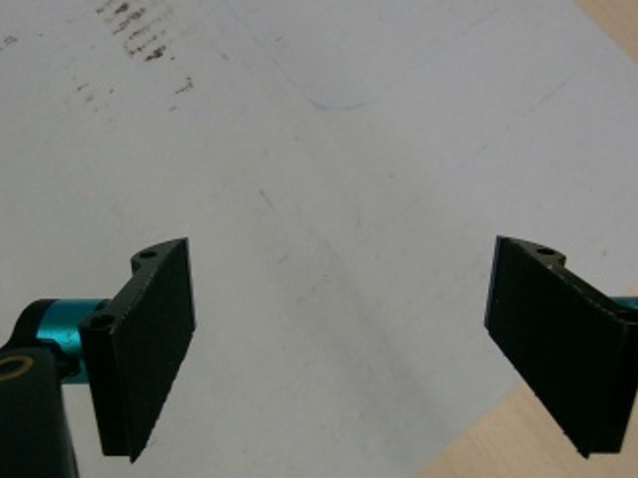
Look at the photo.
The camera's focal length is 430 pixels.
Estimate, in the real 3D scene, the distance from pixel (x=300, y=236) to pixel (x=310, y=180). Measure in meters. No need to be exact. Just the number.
0.04
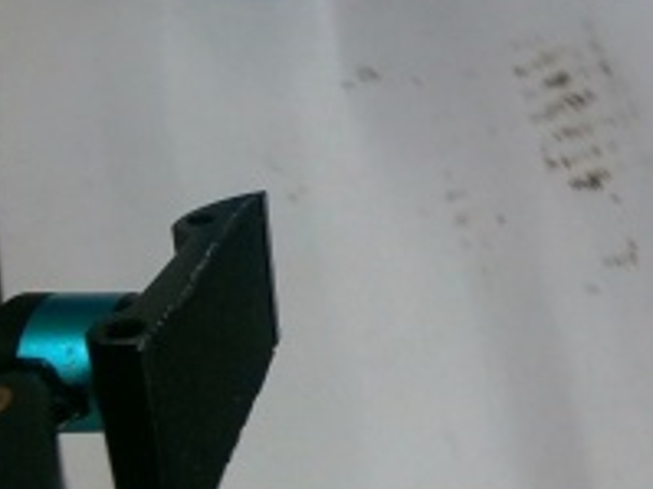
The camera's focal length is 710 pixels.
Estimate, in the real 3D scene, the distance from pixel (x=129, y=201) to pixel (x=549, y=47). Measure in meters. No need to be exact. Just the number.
0.19
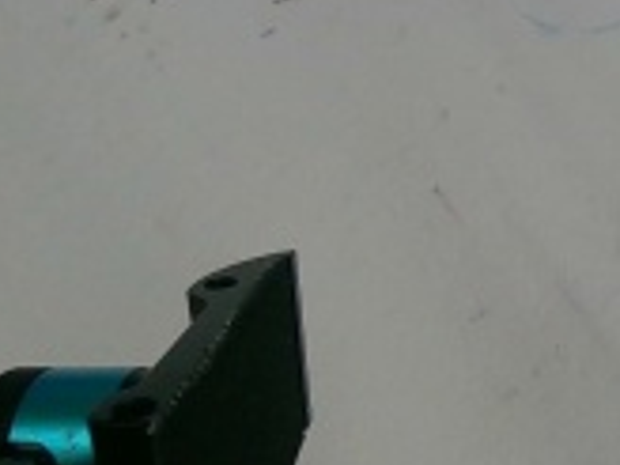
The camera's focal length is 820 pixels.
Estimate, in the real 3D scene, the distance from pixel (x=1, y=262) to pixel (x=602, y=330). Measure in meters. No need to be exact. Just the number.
0.20
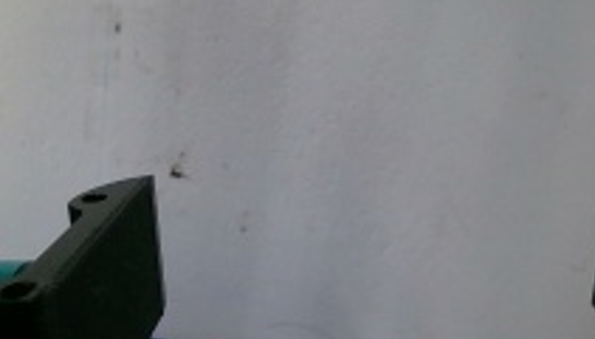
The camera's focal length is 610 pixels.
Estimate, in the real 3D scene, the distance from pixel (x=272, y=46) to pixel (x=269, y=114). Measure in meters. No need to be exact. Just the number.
0.03
